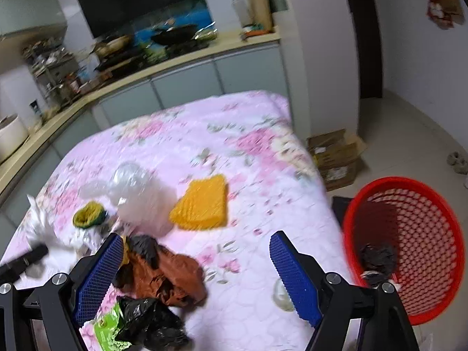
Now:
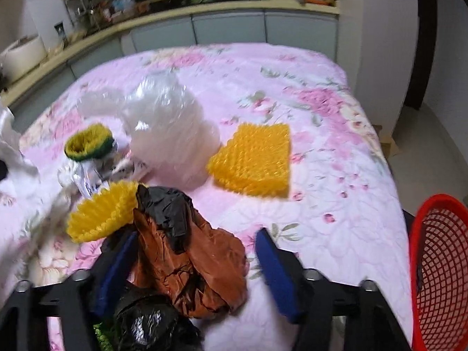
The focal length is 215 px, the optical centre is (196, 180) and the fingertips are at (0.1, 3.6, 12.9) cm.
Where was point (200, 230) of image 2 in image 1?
[164, 255]
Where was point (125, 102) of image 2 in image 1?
[109, 187]
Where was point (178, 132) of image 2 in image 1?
[145, 201]
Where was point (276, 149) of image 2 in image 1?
[213, 194]
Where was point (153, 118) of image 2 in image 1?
[128, 195]
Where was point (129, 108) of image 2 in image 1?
[112, 191]
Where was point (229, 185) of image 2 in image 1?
[187, 226]
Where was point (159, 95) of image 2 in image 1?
[128, 179]
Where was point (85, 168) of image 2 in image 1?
[91, 233]
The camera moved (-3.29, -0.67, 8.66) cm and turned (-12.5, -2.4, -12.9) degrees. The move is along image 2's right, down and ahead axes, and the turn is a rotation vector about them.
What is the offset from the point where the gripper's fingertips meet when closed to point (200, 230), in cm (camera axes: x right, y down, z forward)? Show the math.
In image 1: (164, 255)
Lens distortion: too large to triangulate
Estimated depth: about 11.0 cm
Right of the camera = (x - centre x) * depth / focal length = (200 - 196) * 11.0 / 215 = 0.2 cm
Down from the camera = (y - centre y) * depth / focal length = (230 - 180) * 11.0 / 215 = 2.6 cm
Offset = (right, down, depth) - fingertips = (0.2, 2.6, 11.0) - (0.1, 3.6, 12.9) = (0.1, -1.0, -1.9) cm
Between the fingers? maybe
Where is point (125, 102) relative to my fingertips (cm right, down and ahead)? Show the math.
In image 1: (109, 187)
Lens distortion: too large to triangulate
Estimated depth: about 14.2 cm
Right of the camera: about -5.1 cm
Down from the camera: about -5.6 cm
Offset = (right, down, depth) - fingertips = (-5.1, -5.6, 14.2) - (0.1, 3.6, 12.9) = (-5.2, -9.2, 1.3) cm
Between the fingers? no
